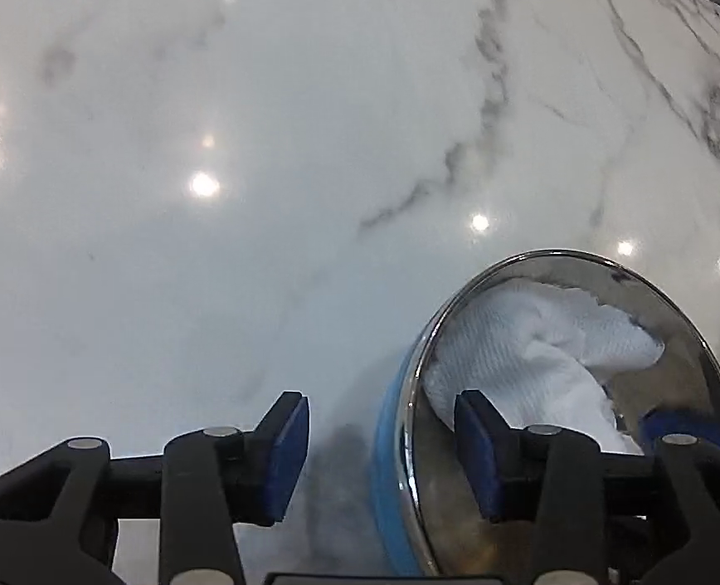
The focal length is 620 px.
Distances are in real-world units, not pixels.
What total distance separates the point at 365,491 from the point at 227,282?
0.086 m

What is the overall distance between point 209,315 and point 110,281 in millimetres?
36

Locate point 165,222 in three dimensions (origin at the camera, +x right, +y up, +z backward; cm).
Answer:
(-7.0, 2.5, -21.5)

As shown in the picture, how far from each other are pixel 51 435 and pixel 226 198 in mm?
107

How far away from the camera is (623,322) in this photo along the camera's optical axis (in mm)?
183

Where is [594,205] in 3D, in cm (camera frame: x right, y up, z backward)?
(12.1, 4.4, -30.1)

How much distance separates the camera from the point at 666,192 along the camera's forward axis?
33.2 cm

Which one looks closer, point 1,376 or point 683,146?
point 1,376

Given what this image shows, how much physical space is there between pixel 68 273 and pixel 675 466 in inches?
7.35

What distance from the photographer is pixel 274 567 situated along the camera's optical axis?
179 millimetres

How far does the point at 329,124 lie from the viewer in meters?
0.260

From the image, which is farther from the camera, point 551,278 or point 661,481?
point 551,278

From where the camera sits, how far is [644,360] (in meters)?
0.181

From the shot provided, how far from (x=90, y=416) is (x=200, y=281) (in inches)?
2.40

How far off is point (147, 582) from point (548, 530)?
13.9cm

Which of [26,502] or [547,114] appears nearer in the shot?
[26,502]

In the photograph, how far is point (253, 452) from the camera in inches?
4.20

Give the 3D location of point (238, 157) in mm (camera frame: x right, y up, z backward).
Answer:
(-48, 53, -237)

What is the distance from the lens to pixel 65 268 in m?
0.194

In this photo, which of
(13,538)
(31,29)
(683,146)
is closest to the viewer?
(13,538)

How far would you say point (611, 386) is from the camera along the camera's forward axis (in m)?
0.184

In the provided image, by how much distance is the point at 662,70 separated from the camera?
39.9 cm

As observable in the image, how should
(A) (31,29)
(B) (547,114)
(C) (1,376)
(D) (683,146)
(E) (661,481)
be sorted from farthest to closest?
(D) (683,146) > (B) (547,114) > (A) (31,29) > (C) (1,376) > (E) (661,481)
